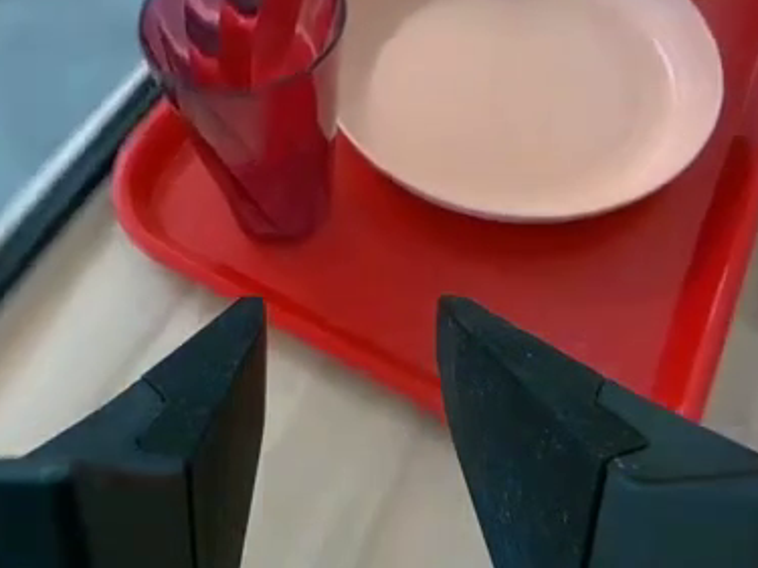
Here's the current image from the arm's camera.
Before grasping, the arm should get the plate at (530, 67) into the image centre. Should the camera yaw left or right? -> right
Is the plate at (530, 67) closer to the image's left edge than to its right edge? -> no
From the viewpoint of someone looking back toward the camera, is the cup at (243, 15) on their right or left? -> right
